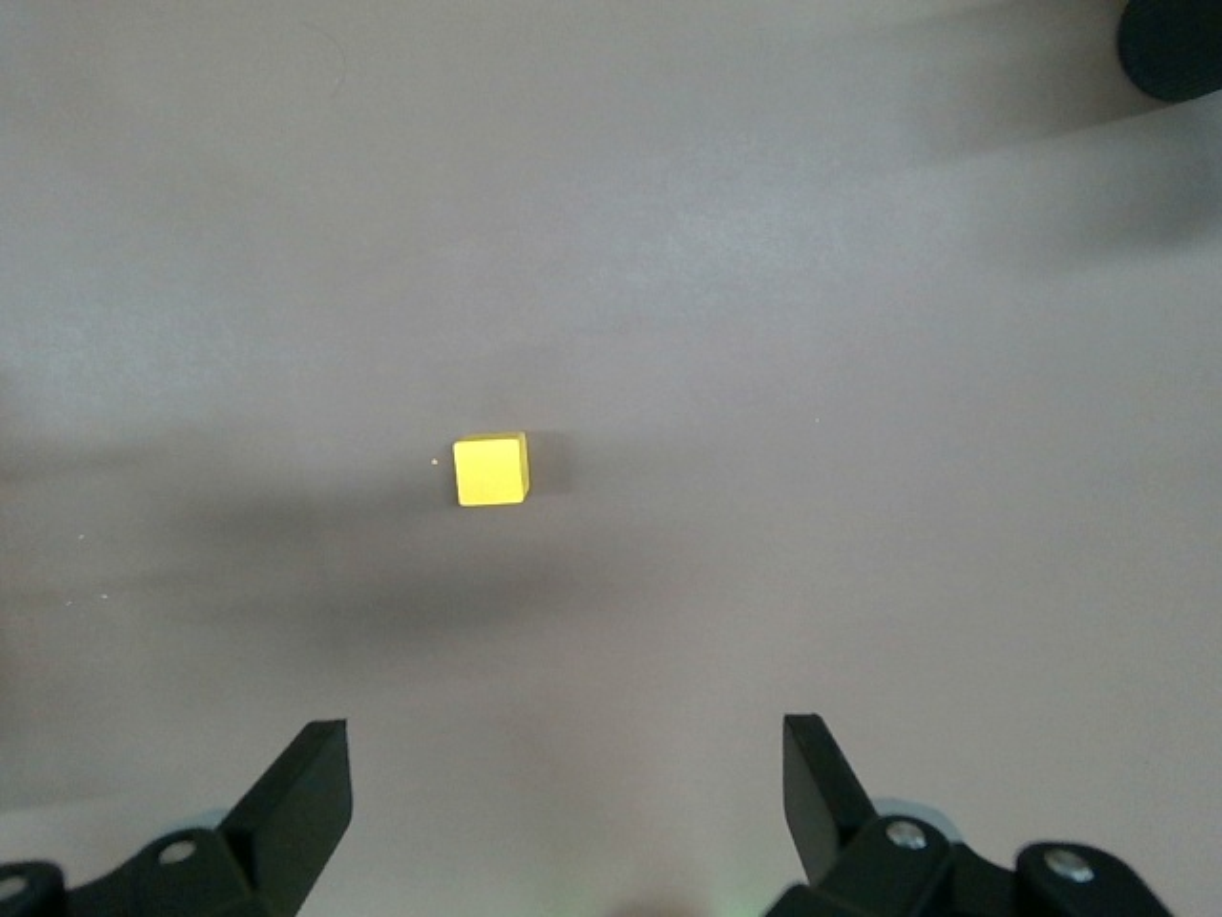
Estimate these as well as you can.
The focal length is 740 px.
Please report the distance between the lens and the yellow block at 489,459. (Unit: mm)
552 millimetres

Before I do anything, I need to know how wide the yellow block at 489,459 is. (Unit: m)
0.053 metres

